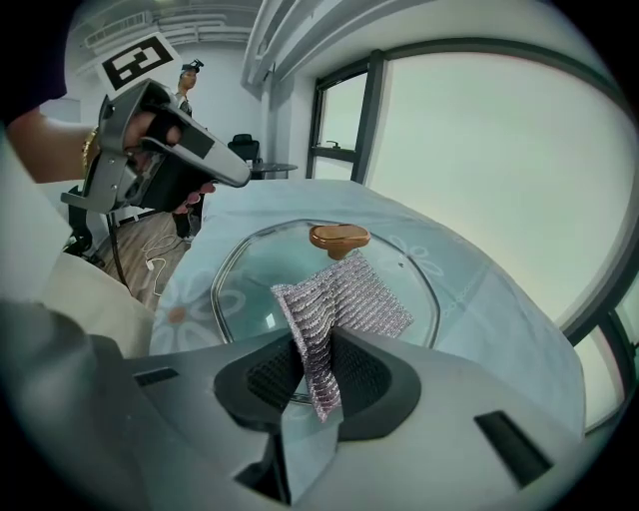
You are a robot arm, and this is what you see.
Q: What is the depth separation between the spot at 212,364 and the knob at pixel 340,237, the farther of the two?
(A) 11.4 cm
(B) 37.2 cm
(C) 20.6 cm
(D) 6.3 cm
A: (A)
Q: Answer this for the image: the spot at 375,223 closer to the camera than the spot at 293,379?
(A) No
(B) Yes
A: (A)
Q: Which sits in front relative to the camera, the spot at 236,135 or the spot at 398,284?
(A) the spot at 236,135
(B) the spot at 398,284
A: (B)
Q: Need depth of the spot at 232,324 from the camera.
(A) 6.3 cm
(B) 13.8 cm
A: (B)
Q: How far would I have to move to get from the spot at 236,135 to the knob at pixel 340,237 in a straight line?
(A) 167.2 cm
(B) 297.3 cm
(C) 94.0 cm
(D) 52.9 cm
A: (B)
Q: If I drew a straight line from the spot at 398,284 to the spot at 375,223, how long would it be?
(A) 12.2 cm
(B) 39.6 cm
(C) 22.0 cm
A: (C)
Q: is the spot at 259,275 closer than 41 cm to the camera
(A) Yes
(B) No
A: (A)
